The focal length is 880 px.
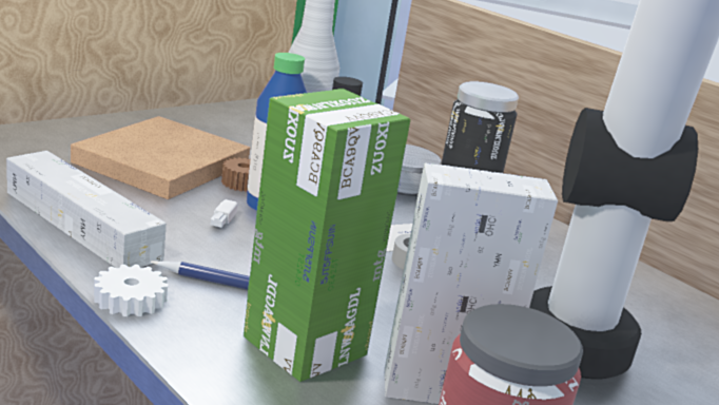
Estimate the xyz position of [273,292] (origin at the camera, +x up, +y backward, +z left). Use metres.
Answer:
(-0.067, -0.651, 0.064)

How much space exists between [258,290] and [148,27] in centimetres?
62.5

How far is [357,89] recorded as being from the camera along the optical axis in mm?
883

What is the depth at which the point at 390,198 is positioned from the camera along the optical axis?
2.089ft

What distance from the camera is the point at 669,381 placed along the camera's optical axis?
73.1cm

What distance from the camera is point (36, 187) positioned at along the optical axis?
32.34 inches

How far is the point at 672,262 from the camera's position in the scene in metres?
1.15

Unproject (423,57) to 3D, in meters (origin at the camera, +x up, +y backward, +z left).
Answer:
(0.231, -1.422, -0.101)

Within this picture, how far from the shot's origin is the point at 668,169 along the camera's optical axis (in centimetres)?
65.3

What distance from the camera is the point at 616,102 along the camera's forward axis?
65.0 centimetres

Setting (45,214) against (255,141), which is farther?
(255,141)

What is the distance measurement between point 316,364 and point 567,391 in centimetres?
19.7

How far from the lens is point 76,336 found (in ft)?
4.23

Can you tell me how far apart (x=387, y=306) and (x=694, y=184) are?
532 mm

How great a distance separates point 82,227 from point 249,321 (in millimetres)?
204

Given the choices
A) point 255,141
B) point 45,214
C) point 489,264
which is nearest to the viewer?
point 489,264

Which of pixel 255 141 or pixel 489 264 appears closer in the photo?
pixel 489 264
